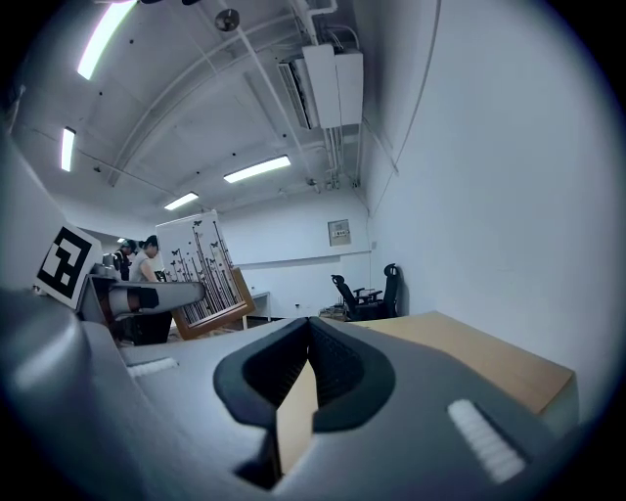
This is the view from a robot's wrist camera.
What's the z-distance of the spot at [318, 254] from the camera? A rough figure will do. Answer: 3.2 metres.
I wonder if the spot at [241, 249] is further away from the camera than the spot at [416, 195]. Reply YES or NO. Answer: YES.
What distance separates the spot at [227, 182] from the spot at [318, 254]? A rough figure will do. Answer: 2.6 metres.
